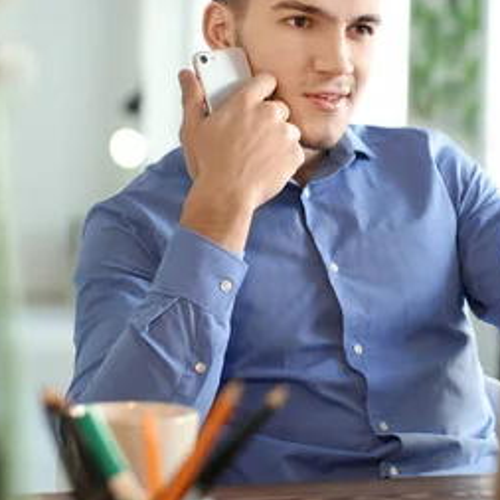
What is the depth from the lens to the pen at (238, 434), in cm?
79.3
